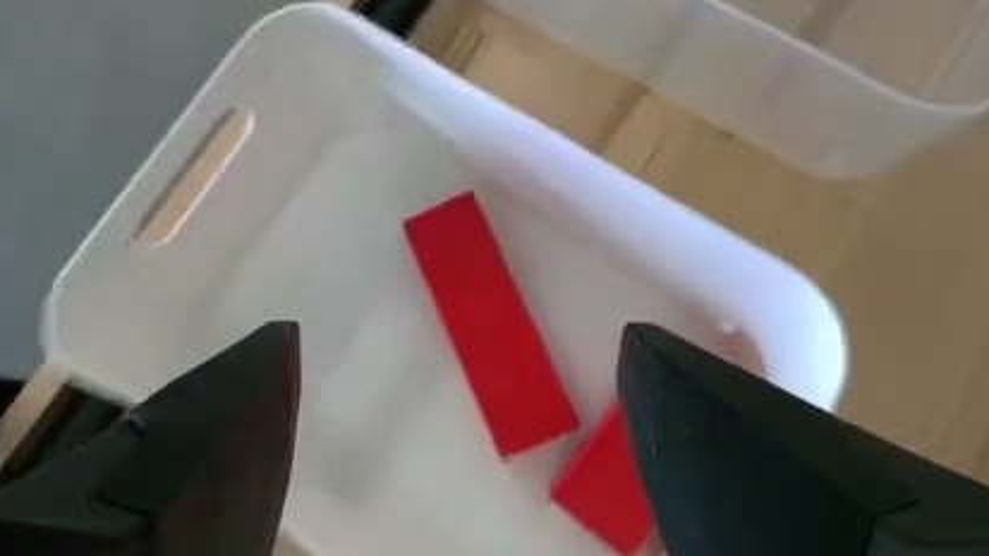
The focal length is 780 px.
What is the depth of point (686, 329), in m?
0.266
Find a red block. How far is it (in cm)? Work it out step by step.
Location: (496, 339)
Edge pixels: (440, 207), (541, 442)
Size in the image = sqrt((541 - 440)**2 + (442 - 207)**2) = 256 px
True size ~ 8.9 cm
Distance from the camera = focal length * true size / size in the image = 780 * 8.9 / 256 = 27.1 cm
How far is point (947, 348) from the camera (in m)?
0.251
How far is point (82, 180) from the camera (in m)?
1.311
